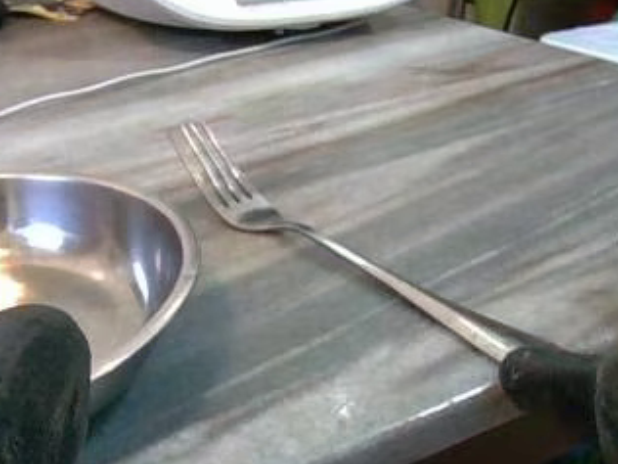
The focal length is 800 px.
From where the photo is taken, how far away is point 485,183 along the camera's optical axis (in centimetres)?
37.1

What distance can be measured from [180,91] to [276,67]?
2.99 inches

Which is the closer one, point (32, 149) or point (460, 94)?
point (32, 149)

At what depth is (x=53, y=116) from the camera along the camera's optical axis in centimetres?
46.4

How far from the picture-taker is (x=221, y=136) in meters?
0.431

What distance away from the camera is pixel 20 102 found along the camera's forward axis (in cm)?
48.7

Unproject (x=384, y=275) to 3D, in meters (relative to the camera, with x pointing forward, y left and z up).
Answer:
(0.291, -0.028, -0.016)

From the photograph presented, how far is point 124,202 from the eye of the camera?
0.933ft

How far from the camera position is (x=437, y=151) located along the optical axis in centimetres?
40.7

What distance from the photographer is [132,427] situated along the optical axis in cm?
22.0

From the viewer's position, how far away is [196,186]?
1.218 ft

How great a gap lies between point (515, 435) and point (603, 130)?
232mm

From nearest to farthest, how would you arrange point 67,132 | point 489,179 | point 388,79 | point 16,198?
point 16,198 → point 489,179 → point 67,132 → point 388,79

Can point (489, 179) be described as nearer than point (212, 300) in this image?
No

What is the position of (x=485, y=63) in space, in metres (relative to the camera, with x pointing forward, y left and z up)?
(0.554, -0.120, 0.113)

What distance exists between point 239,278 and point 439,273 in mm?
74

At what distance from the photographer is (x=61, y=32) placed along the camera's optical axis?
25.53 inches

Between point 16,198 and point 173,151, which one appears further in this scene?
point 173,151

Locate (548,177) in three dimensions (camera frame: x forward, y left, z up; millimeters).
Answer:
(377, -112, 25)

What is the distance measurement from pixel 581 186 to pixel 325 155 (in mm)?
123

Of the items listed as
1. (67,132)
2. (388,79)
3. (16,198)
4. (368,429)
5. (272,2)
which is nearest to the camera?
(368,429)

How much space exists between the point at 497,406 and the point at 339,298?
0.069m

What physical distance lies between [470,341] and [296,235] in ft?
0.315
